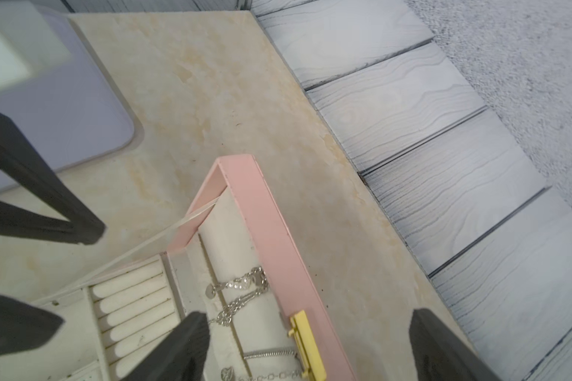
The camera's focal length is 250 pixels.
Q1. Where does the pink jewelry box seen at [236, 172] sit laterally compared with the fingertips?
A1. 5.0cm to the left

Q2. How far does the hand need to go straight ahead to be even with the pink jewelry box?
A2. 8.6cm

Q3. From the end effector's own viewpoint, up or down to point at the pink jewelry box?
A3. up

